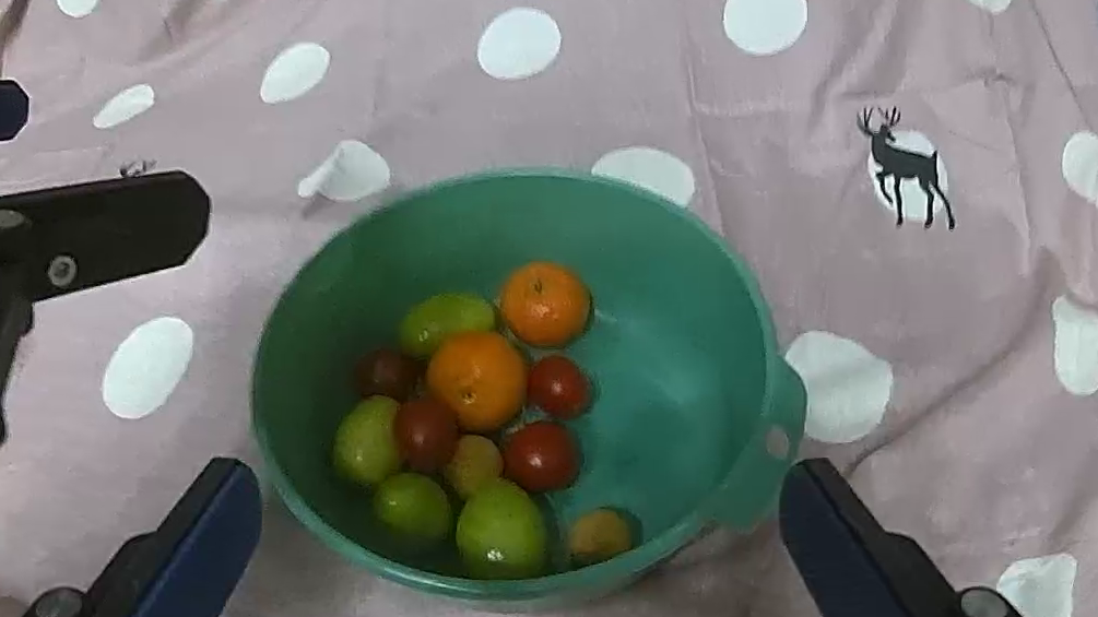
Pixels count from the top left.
the red tomato near [539, 455], width -> Just about 3.2 centimetres.
Give the depth of the green bowl relative to the camera. -> The depth is 29.2 centimetres.
